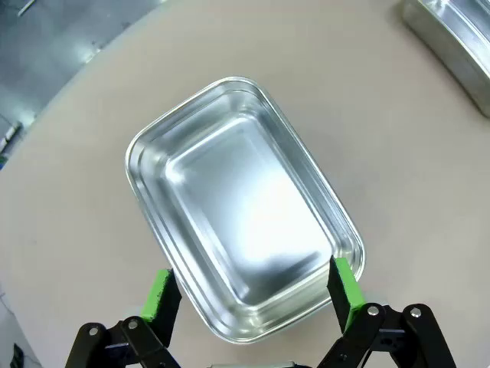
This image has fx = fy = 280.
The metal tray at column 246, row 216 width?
5.1 inches.
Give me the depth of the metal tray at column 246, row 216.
9.7 inches.
